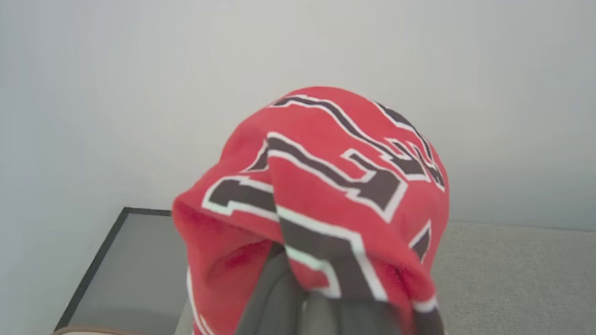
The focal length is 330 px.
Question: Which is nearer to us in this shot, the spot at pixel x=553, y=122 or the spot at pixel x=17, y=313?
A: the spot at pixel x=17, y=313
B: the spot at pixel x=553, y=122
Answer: B

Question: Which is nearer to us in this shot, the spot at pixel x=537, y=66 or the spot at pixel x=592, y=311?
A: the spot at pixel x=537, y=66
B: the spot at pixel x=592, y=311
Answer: B

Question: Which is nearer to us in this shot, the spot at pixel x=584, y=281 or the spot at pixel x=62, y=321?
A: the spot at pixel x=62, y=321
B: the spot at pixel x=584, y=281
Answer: B

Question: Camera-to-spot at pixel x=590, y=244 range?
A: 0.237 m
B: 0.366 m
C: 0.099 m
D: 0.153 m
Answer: B

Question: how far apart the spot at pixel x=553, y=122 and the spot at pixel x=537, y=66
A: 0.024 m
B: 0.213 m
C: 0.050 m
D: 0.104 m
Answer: D

